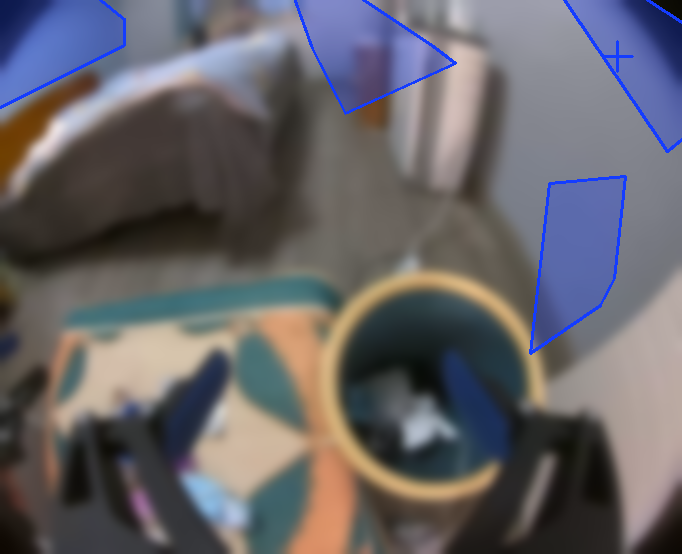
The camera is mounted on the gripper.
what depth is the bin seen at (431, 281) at 31.6 cm
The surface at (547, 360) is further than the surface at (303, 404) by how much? 23.5 cm
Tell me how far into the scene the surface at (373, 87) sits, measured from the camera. 112.1 cm
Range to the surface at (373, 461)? 18.7 cm
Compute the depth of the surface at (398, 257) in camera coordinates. 70.4 cm
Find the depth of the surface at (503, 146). 65.3 cm
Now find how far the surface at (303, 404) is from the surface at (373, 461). 9.5 cm
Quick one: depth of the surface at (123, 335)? 29.5 cm
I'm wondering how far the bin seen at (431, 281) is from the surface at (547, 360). 48.1 cm
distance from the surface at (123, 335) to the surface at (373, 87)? 144.9 cm
